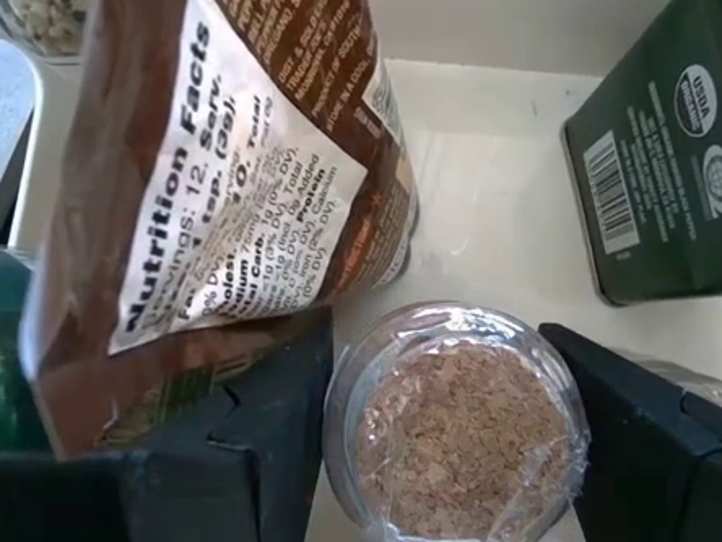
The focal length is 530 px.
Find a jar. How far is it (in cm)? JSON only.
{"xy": [457, 433], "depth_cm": 7.2}
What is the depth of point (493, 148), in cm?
16.3
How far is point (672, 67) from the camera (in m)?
0.101
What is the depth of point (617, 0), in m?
0.168
